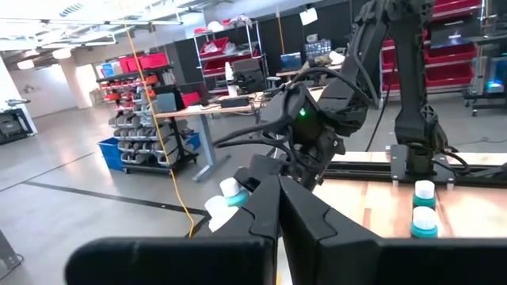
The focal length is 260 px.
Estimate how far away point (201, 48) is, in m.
5.24
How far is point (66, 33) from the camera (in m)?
5.03
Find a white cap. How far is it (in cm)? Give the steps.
Pixel: (423, 214)
Endpoints: (413, 218), (436, 218)
Span in the image = 436 − 413 = 23 px
Actual span ≈ 3.1 cm
Distance from the camera = focal length × actual span / span in the image = 260 × 3.1 / 23 = 35.0 cm
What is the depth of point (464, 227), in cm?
45.1
